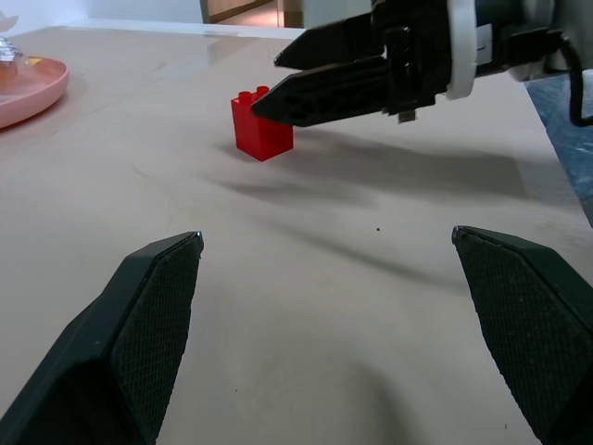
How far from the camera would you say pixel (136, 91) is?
The camera is 37.5 cm from pixel (136, 91).
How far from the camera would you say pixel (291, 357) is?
The camera is 13.7 cm from pixel (291, 357).
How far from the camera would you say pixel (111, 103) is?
The camera is 34.8 cm from pixel (111, 103).
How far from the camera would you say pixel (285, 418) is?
The camera is 12.0 cm from pixel (285, 418).
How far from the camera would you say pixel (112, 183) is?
The camera is 23.5 cm from pixel (112, 183).
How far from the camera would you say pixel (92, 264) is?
The camera is 17.7 cm from pixel (92, 264).
